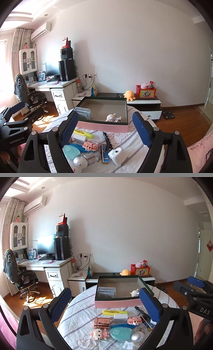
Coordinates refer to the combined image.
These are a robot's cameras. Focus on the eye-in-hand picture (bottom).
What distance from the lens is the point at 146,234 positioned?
54.15 inches

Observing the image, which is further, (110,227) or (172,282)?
(172,282)

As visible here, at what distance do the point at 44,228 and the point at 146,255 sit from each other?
89.75 inches

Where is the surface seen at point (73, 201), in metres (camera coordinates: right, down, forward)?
(-0.626, -1.270, 1.206)

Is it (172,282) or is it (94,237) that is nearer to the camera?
(94,237)

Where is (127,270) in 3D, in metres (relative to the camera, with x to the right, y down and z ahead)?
(0.366, 0.092, 1.290)

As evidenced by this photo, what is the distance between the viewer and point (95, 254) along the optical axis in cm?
147.7

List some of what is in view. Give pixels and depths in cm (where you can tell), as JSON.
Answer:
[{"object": "small doll", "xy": [134, 292], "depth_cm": 37.4}, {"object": "yellow highlighter", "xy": [114, 312], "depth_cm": 29.1}, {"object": "white charger", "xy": [120, 318], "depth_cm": 24.2}, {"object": "clear plastic floss box", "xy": [106, 292]}, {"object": "teal oval case", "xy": [120, 331], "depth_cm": 18.5}, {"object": "silver egg", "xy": [137, 336]}]

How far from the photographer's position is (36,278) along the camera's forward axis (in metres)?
1.236

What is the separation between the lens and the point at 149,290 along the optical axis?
0.358 metres

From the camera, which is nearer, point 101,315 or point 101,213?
point 101,315

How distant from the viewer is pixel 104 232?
1.380m

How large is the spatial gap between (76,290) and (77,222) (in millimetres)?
1208

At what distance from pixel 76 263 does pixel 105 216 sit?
101.6 cm

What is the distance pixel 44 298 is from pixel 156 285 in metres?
2.161

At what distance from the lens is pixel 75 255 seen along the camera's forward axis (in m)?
1.476

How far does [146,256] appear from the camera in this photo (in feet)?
4.852

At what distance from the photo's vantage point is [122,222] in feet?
4.363
